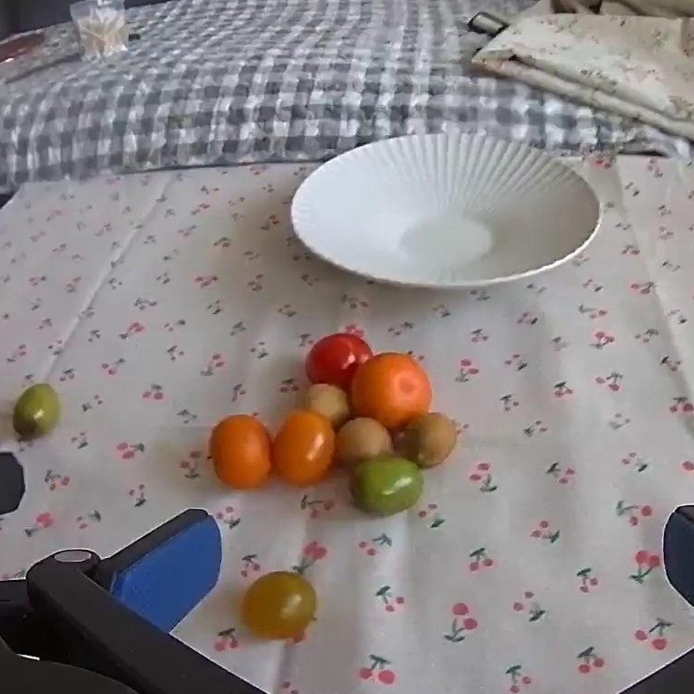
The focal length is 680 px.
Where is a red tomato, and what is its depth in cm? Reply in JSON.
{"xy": [333, 359], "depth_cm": 36.5}
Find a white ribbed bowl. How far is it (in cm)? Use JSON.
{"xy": [409, 211], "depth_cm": 51.3}
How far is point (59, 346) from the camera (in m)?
0.41
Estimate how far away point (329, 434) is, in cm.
32.8
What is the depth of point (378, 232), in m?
0.49
